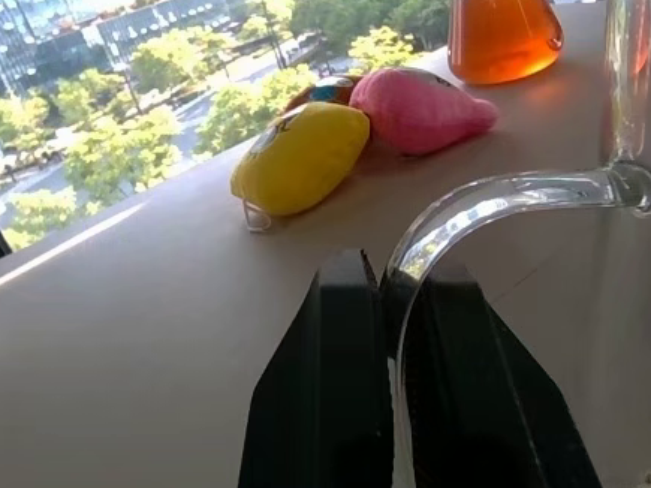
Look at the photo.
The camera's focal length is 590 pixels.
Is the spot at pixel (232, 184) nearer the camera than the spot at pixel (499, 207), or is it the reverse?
spot at pixel (499, 207)
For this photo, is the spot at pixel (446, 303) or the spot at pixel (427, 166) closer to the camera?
spot at pixel (446, 303)
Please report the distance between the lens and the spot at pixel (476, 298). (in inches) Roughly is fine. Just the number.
3
